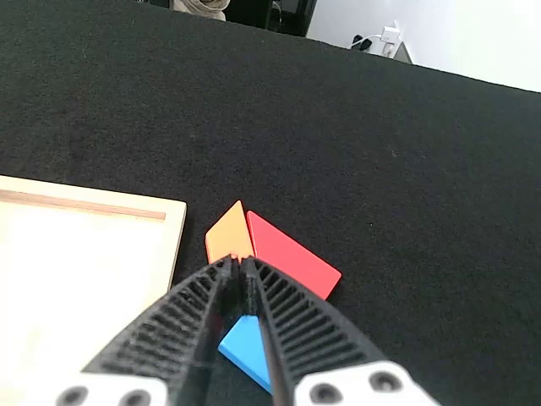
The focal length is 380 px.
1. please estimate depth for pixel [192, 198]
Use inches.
9.4 in
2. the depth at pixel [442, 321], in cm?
21.8 cm
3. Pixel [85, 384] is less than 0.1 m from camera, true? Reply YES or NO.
YES
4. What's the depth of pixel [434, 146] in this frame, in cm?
31.5 cm
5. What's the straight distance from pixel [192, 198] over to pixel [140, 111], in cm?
8.7 cm
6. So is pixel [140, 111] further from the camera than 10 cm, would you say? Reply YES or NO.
YES
